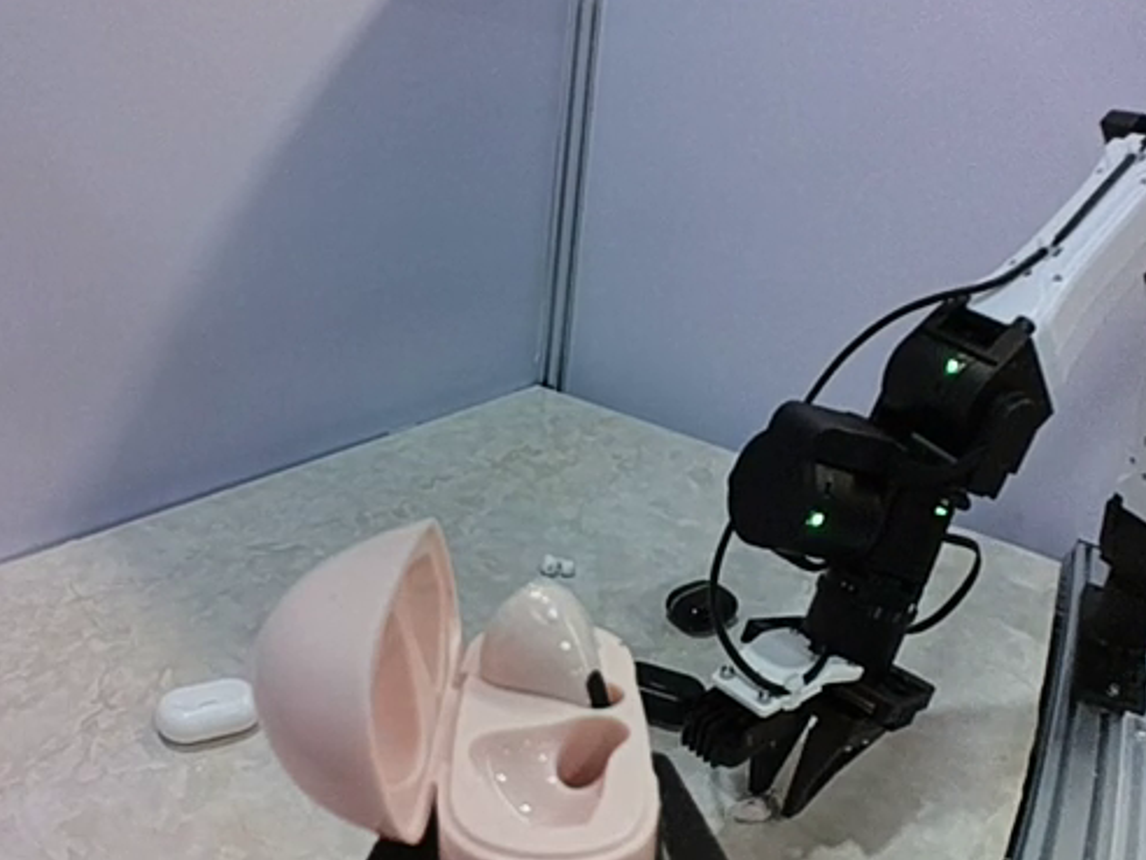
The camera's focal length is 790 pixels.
How wide must the gripper open to fit around the earbud @ (539, 649)? -> 0.012 metres
Taking depth into account, what's the distance between the earbud @ (539, 649) and the pale pink charging case @ (378, 714)? -> 0.022 metres
